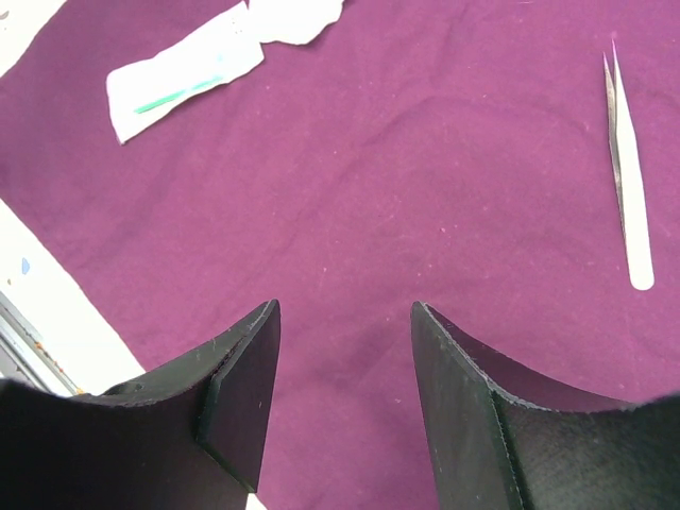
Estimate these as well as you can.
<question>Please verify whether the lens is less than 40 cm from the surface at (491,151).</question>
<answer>Yes.</answer>
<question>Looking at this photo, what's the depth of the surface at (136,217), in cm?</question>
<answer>Approximately 29.2 cm.</answer>
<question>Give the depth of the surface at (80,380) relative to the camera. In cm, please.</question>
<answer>Approximately 27.9 cm.</answer>
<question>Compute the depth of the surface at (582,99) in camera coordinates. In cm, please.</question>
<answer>Approximately 23.0 cm.</answer>
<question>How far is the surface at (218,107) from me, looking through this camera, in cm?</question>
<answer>Approximately 29.3 cm.</answer>
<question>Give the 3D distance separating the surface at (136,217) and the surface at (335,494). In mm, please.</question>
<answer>Approximately 222 mm.</answer>
